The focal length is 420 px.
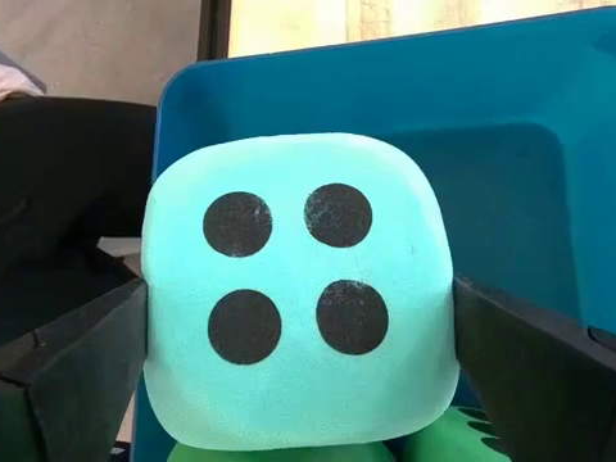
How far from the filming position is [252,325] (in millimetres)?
98

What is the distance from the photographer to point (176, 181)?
0.102 m

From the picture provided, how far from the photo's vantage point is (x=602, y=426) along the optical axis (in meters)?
0.067

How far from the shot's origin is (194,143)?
0.198 meters

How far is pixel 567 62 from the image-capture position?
17.0cm

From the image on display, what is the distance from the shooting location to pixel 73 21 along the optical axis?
134.5 cm

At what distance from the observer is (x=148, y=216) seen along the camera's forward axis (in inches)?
4.01

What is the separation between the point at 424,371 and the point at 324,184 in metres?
0.050

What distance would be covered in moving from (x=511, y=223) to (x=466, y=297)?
123mm

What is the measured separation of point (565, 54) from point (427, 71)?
0.049m

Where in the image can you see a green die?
(307, 452)

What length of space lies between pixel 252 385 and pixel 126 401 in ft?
0.092

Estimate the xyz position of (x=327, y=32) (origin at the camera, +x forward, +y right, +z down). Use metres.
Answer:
(0.242, 0.011, -0.114)

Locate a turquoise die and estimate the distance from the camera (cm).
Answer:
(299, 302), 10.0 cm

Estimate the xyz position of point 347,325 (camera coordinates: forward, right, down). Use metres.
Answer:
(0.100, 0.009, 0.022)

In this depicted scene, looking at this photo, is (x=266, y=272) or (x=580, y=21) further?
(x=580, y=21)

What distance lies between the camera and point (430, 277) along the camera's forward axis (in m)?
0.102

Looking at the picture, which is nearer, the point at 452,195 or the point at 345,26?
the point at 452,195

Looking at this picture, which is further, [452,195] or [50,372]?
[452,195]
